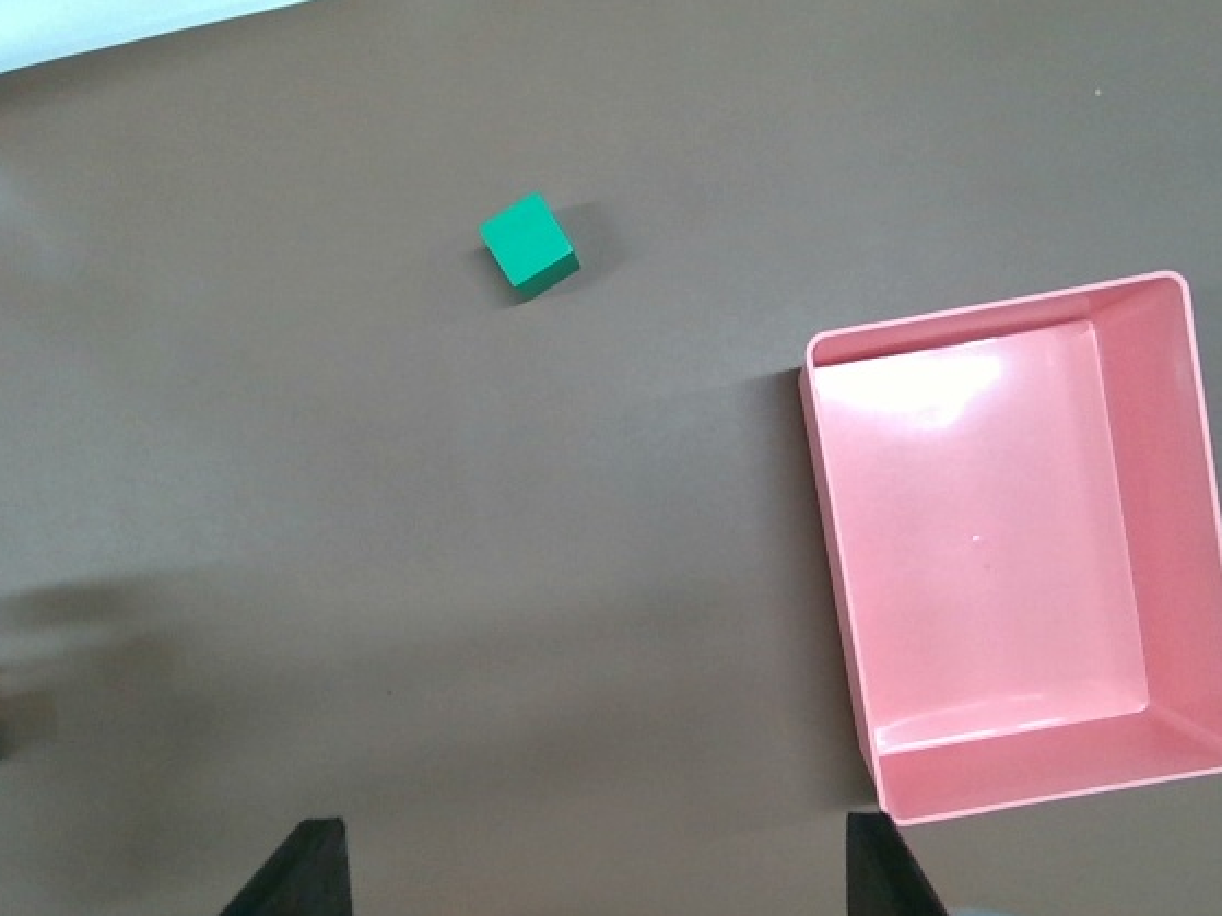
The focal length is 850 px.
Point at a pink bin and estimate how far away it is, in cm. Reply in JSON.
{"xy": [1021, 558], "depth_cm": 62.9}
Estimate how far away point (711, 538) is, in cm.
63.5
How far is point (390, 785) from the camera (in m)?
0.653
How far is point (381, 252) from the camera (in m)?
0.627
